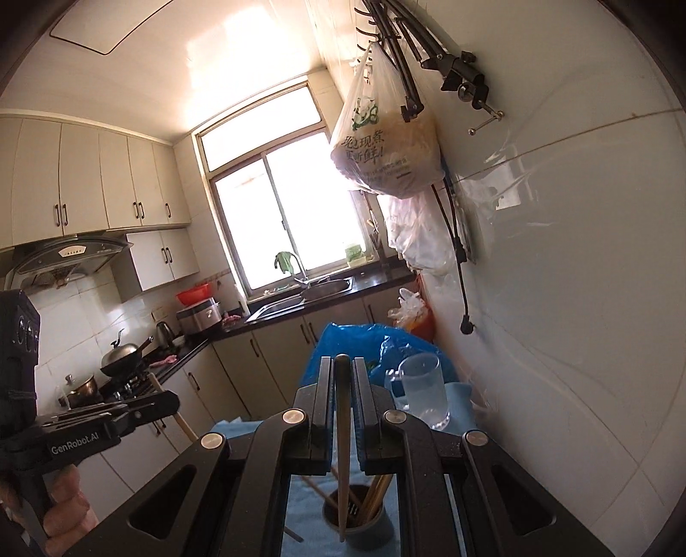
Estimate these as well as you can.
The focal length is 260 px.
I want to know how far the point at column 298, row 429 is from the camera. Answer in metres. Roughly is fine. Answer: 0.07 m.
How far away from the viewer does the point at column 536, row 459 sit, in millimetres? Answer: 322 mm.
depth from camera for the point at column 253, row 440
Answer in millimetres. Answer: 63 mm.
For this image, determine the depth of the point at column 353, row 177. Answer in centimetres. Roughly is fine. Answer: 53 cm.
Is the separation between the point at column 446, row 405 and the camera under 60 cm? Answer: Yes.
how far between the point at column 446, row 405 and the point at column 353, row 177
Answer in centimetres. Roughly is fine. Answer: 51 cm.
